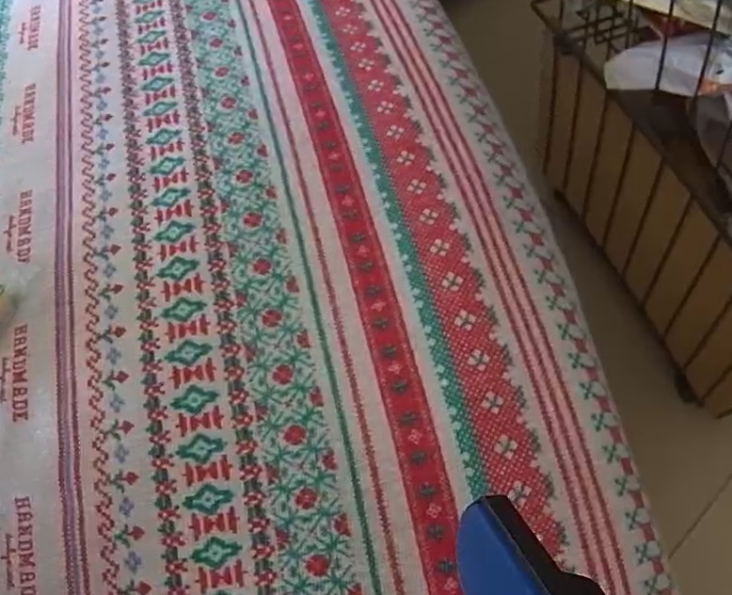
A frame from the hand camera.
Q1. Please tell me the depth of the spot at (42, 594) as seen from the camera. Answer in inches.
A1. 7.8 in

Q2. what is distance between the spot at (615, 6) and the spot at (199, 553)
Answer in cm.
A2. 39.8 cm

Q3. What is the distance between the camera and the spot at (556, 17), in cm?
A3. 45.4 cm

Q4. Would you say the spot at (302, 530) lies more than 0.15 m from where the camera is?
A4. yes

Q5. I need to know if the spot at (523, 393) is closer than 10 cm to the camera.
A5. no

